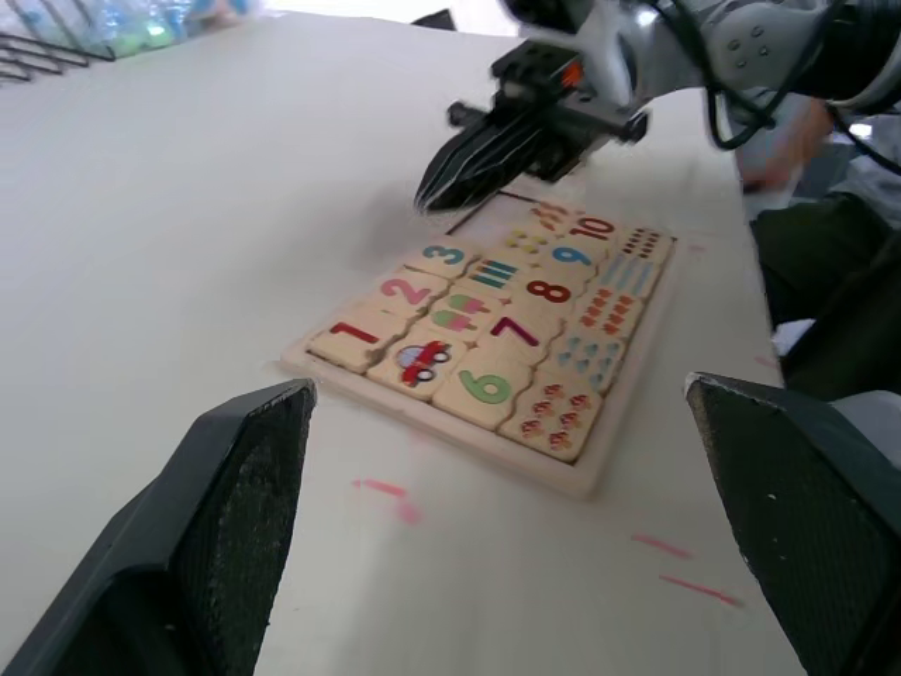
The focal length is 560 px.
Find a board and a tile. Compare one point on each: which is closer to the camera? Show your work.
Board: pixel (504, 337), depth ≈ 23.7 cm
Tile: pixel (480, 390), depth ≈ 21.1 cm
Comparison: 21.1 < 23.7
Closer to the camera: tile
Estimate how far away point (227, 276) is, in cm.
26.4
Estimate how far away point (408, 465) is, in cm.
18.7
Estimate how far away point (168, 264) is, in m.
0.269
